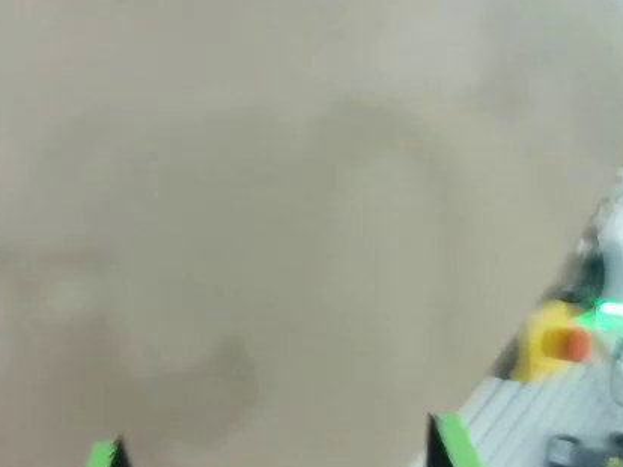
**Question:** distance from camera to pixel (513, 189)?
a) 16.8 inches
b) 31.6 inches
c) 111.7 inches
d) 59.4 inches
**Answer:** a)

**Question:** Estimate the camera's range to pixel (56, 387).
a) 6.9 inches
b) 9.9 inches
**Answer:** b)

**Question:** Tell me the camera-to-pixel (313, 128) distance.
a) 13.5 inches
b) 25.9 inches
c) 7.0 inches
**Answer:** a)

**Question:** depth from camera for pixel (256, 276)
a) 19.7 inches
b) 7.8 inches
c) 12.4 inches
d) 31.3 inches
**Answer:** c)

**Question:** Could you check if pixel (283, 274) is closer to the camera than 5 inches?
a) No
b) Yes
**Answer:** a)

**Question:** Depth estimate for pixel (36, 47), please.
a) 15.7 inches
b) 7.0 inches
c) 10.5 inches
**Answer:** c)

